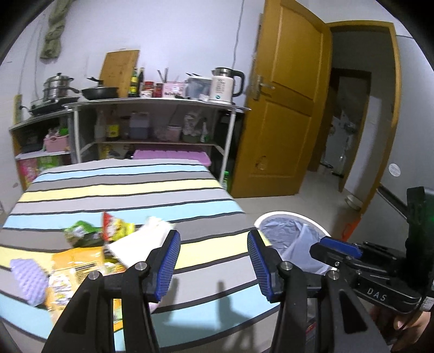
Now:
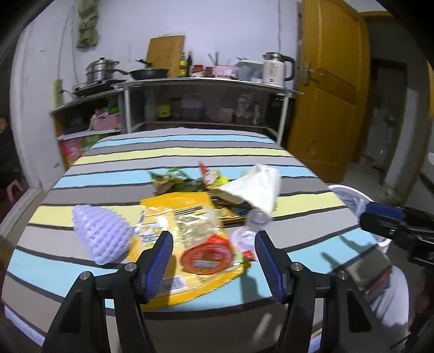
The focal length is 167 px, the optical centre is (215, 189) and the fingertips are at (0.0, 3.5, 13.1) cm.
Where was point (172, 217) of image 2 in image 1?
[74, 272]
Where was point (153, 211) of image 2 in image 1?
[61, 266]
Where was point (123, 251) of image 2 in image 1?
[44, 298]
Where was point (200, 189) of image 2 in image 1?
[100, 243]
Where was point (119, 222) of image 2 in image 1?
[39, 274]
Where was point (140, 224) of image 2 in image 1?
[52, 277]
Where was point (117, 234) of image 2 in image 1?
[38, 284]
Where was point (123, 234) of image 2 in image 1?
[42, 284]
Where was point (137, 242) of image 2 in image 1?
[50, 293]
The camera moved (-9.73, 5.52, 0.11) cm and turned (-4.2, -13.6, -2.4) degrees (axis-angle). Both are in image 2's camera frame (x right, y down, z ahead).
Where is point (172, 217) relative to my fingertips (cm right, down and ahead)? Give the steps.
Match in image 1: (74, 272)
Lens distortion: too large to triangulate
Depth by eye ≈ 17.6 cm
Right of the camera = (x - centre x) × depth / focal length = (172 - 215) × 17.6 / 167 = -4.5 cm
Down from the camera = (y - centre y) × depth / focal length = (217 - 189) × 17.6 / 167 = 3.0 cm
From the fingertips = (right, down, depth) - fingertips = (-4.5, 3.0, 17.6) - (0.0, 3.5, 13.1) = (-4.5, -0.5, 4.5) cm
Between the fingers? no
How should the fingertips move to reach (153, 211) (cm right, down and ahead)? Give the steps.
Match in image 1: (61, 266)
Lens distortion: too large to triangulate
Depth by eye ≈ 17.4 cm
Right of the camera ≈ -6.7 cm
Down from the camera ≈ 2.3 cm
From the fingertips = (right, down, depth) - fingertips = (-6.7, 2.3, 17.4) - (0.0, 3.5, 13.1) = (-6.7, -1.2, 4.3) cm
Between the fingers? no
